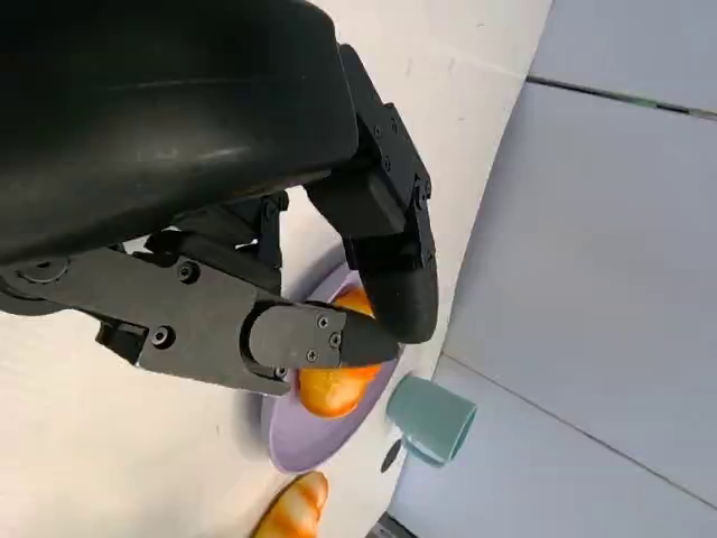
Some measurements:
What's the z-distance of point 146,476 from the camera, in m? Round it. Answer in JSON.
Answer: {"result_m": 0.24}
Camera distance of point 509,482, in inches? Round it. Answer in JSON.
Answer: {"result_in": 25}
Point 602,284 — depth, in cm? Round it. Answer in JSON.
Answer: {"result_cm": 50}
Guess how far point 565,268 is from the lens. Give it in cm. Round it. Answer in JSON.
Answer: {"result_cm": 52}
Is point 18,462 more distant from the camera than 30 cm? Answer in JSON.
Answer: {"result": false}
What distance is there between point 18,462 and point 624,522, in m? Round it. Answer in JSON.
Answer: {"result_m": 0.64}
